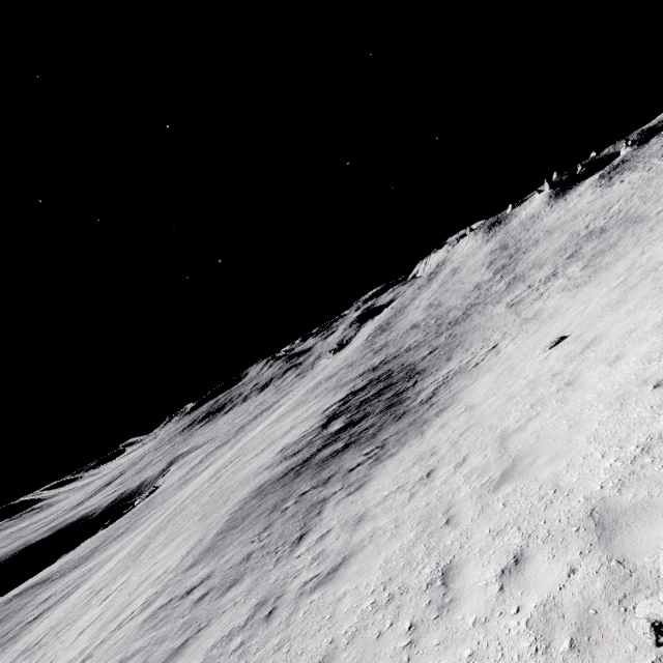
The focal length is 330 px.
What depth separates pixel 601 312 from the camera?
470 inches

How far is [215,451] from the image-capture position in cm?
7769

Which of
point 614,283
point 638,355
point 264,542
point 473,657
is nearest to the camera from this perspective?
point 473,657

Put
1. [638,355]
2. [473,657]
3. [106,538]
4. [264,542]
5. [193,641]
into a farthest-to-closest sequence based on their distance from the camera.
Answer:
[106,538]
[264,542]
[193,641]
[638,355]
[473,657]

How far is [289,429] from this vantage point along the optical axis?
29.2 metres

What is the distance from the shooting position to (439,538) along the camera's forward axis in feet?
18.9

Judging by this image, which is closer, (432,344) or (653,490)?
(653,490)

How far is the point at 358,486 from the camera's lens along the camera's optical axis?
36.4 feet

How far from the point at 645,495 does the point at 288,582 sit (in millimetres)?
7053

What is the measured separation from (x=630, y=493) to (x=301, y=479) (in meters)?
13.1

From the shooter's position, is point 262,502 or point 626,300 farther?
point 262,502

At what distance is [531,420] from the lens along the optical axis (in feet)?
25.1

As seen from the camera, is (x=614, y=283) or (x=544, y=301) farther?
(x=544, y=301)

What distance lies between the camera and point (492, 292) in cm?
4188

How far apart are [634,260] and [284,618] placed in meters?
20.0

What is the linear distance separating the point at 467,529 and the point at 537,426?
3070 millimetres

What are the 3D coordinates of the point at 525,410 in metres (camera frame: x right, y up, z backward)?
(4.93, -2.01, -8.41)

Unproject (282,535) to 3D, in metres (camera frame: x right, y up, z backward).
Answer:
(-1.56, -6.47, -10.54)

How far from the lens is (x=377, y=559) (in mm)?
6316

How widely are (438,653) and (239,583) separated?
7.19 m

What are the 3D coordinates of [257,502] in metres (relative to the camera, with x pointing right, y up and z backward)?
(-3.38, -7.82, -15.12)

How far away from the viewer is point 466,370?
19125 mm

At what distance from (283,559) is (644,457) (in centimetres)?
829
